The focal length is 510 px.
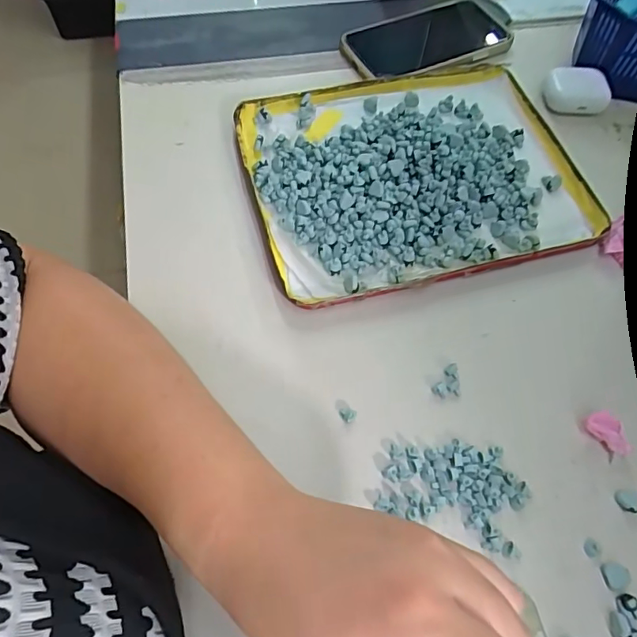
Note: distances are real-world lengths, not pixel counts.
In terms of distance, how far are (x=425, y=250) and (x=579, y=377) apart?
0.426 feet

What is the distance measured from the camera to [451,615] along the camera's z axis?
0.161 metres

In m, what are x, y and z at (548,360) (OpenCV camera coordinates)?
(0.150, 0.028, 0.334)

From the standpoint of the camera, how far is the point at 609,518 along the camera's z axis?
0.288 metres

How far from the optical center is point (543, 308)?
1.153ft

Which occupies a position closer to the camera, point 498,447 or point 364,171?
point 498,447

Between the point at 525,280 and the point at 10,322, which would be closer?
the point at 10,322

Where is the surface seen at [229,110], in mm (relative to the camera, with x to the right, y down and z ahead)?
(-74, -173, 425)

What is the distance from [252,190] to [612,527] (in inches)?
12.51

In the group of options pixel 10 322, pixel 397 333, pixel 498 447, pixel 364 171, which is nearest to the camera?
pixel 10 322

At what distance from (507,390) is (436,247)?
0.111 metres

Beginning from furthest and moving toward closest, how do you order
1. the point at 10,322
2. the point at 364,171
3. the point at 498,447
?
the point at 364,171
the point at 498,447
the point at 10,322

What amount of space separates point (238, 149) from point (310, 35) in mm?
171

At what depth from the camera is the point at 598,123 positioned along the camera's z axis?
45.5cm

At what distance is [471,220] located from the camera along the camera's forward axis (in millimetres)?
377

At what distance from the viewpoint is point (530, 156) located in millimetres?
411

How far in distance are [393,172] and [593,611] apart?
29.9 centimetres

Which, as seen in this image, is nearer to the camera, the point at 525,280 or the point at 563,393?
the point at 563,393

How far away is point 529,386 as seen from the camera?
1.065 ft

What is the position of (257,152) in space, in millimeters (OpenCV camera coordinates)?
(-48, -131, 404)

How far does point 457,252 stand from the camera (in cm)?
36.3

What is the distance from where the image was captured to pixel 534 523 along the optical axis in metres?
0.284

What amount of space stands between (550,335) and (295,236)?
18.7 centimetres
